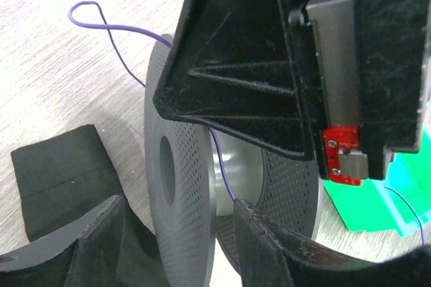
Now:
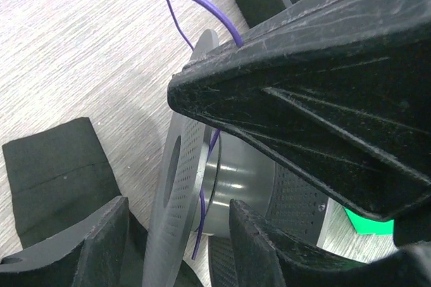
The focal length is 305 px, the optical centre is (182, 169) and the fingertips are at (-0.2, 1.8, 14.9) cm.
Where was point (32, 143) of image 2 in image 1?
[40, 150]
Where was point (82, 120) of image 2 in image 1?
[87, 127]
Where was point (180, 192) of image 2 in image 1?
[193, 191]
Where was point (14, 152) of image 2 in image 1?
[22, 159]
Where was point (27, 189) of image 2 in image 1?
[35, 194]
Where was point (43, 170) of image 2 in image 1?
[51, 175]
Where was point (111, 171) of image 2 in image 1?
[116, 176]
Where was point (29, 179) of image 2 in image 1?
[38, 184]
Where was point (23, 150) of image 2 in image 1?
[31, 157]
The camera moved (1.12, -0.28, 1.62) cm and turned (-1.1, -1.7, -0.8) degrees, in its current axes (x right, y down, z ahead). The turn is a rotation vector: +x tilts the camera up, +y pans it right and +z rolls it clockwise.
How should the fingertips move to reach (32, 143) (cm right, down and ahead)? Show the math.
Same point in image 1: (40, 150)
Lens distortion: small
Without the rotation = (40, 150) rotated by (1.1, 1.7, 0.8) degrees = (51, 143)
Parallax in x = 51 − 32 = 19 px
Pixels from centre = 51 − 182 = -131 px
Depth = (focal length × move right − pixels from centre × move ahead) ÷ parallax = (305 × 1.12 − (-131) × 1.62) ÷ 19 = (341.6 − (-212.22)) ÷ 19 = 553.82 ÷ 19 = 29.1 cm
Right of the camera = (x − centre x) × depth ÷ focal length = (32 − 182) × 29.1 ÷ 305 = -14.3 cm
Down from the camera = (y − centre y) × depth ÷ focal length = (143 − 169) × 29.1 ÷ 305 = -2.5 cm
From the fingertips = (right, down, depth) − fingertips = (-14.3, -2.5, 29.1) − (-0.2, 1.8, 14.9) = (-14.1, -4.3, 14.2) cm
Between the fingers? no
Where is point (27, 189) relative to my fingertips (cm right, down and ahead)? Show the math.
Same point in image 1: (35, 194)
Lens distortion: small
Without the rotation = (35, 194) rotated by (1.1, 1.7, 0.8) degrees = (46, 186)
Parallax in x = 46 − 27 = 19 px
Pixels from centre = 46 − 182 = -136 px
Depth = (focal length × move right − pixels from centre × move ahead) ÷ parallax = (305 × 1.12 − (-136) × 1.62) ÷ 19 = (341.6 − (-220.32)) ÷ 19 = 561.92 ÷ 19 = 29.6 cm
Right of the camera ≈ -15.2 cm
Down from the camera ≈ 2.0 cm
From the fingertips = (right, down, depth) − fingertips = (-15.2, 2.0, 29.6) − (-0.2, 1.8, 14.9) = (-15.0, 0.2, 14.7) cm
Between the fingers? no
